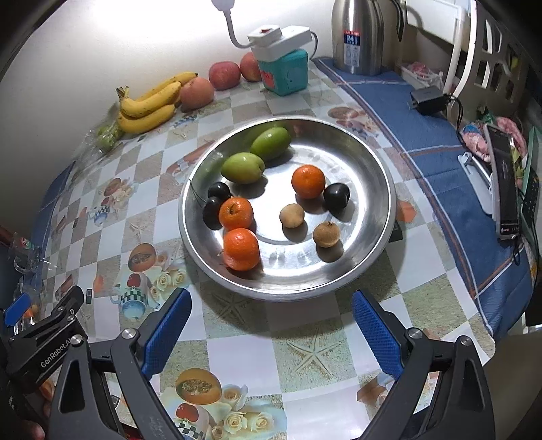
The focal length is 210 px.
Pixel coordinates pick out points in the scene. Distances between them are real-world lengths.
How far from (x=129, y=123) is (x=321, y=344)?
0.554m

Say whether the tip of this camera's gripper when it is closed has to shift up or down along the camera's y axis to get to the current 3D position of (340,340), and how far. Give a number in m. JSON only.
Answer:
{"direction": "down", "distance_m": 0.062}

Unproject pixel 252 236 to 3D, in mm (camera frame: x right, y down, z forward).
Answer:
(-16, 4, 191)

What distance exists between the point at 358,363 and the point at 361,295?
0.345 ft

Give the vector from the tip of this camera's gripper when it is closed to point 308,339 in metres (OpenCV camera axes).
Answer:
(0.034, 0.061, 0.041)

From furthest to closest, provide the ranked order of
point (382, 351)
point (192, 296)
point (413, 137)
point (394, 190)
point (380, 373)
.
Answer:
point (413, 137), point (192, 296), point (394, 190), point (380, 373), point (382, 351)

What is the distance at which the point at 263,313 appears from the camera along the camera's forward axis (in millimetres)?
188

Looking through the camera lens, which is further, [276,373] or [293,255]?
[293,255]

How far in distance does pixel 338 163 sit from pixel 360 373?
238 millimetres

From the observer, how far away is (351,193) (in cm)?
22.5

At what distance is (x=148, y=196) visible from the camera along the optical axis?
283mm

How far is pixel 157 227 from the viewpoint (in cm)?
25.4

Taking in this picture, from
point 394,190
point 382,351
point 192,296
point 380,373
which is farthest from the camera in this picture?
point 192,296

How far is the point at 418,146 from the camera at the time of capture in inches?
9.48

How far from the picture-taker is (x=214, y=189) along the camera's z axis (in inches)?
9.36

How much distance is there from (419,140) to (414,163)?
65mm

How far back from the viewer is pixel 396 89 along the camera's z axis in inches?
12.43

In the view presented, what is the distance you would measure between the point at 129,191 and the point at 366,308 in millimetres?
375

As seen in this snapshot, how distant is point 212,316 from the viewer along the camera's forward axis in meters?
0.194

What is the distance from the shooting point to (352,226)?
208mm

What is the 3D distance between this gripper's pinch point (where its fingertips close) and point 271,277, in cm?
6.9

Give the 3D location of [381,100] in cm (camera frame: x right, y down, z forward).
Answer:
(21.6, -25.8, 29.9)

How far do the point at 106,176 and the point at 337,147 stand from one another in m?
0.455

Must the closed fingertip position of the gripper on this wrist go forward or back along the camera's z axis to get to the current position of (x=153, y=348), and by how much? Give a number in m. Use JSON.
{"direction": "back", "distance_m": 0.067}

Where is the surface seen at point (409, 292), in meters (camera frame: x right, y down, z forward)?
(0.141, 0.060, 0.169)

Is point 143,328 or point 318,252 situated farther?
point 318,252

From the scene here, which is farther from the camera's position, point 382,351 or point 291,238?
point 291,238
